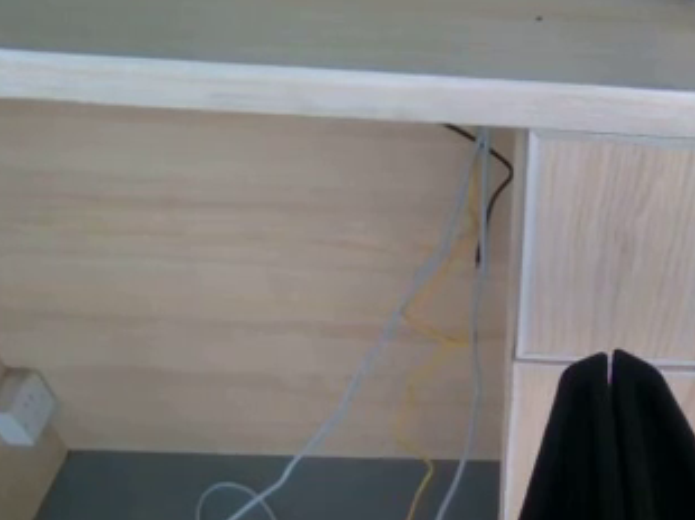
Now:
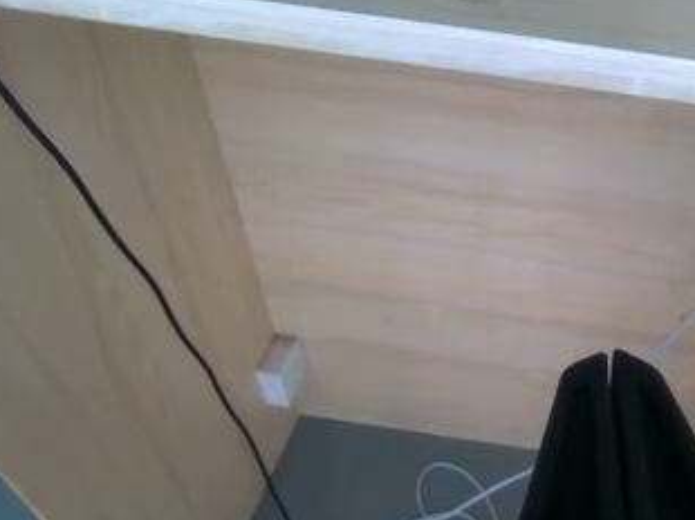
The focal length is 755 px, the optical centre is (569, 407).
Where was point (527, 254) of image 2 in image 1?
[240, 259]
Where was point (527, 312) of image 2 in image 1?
[264, 319]
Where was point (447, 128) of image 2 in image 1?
[102, 134]
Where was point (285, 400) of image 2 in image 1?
[28, 437]
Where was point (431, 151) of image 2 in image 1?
[95, 159]
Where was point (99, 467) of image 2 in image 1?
out of view
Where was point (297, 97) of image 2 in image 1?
out of view
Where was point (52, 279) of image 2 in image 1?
out of view
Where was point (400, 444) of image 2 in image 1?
[179, 469]
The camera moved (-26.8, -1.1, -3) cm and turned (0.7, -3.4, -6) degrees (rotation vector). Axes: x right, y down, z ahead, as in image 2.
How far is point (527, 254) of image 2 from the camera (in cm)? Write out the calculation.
In image 1: (240, 259)
Lens distortion: small
With the camera's turn undone = (240, 259) rotated by (-0.7, 3.4, 6) degrees = (309, 241)
Disparity in x = 309 − 527 = -218 px
Pixels from centre = 309 − 569 = -260 px
Depth = (focal length × move right − pixels from centre × move ahead) / disparity = (755 × (-26.8) − (-260) × (-3)) / (-218) = (-20234 − 780) / (-218) = -21014 / (-218) = 96.4 cm
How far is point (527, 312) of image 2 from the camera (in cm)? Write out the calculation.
In image 1: (264, 319)
Lens distortion: small
With the camera's turn undone = (264, 319) rotated by (-0.7, 3.4, 6) degrees = (325, 302)
Disparity in x = 325 − 527 = -202 px
Pixels from centre = 325 − 569 = -244 px
Depth = (focal length × move right − pixels from centre × move ahead) / disparity = (755 × (-26.8) − (-244) × (-3)) / (-202) = (-20234 − 732) / (-202) = -20966 / (-202) = 103.8 cm
